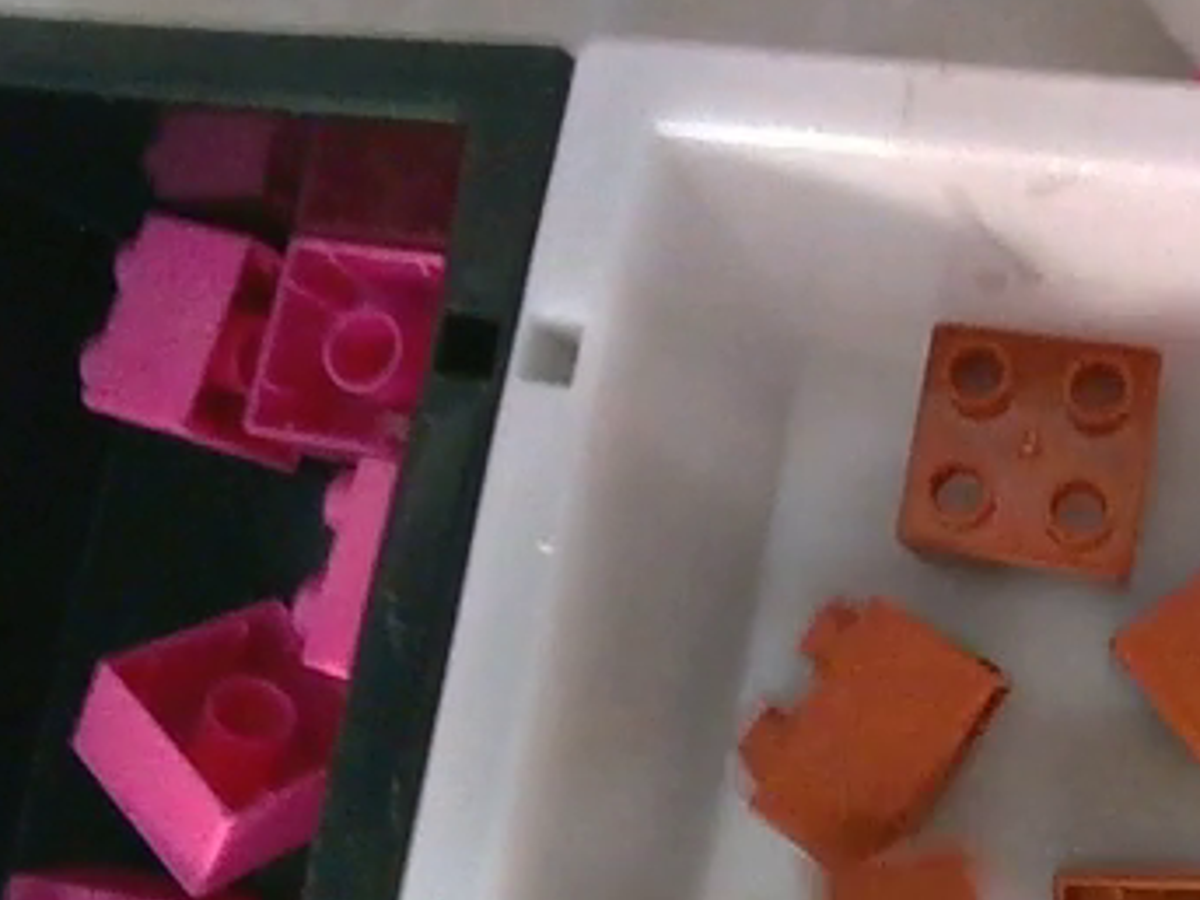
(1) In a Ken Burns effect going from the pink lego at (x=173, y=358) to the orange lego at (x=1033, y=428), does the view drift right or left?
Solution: Right.
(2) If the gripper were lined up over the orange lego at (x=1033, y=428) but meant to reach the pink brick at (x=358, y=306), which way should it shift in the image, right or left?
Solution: Left.
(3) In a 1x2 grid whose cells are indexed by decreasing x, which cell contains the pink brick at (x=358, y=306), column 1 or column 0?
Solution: Column 1.
